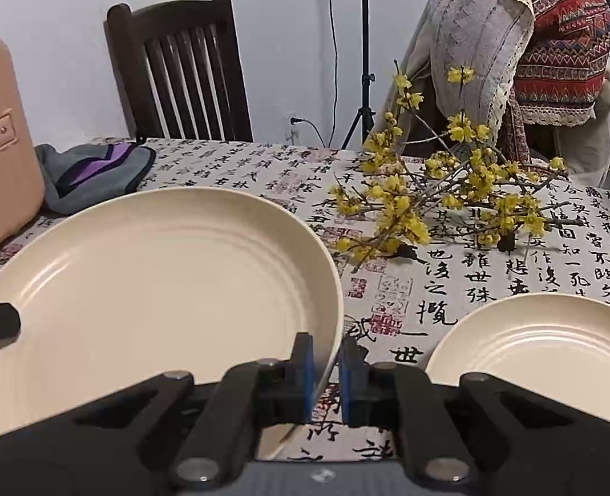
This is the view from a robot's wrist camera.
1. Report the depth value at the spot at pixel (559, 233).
0.382 meters
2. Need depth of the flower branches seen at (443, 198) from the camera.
0.364 meters
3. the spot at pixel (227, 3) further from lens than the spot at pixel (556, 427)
Yes
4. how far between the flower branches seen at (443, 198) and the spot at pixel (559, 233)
0.142 meters
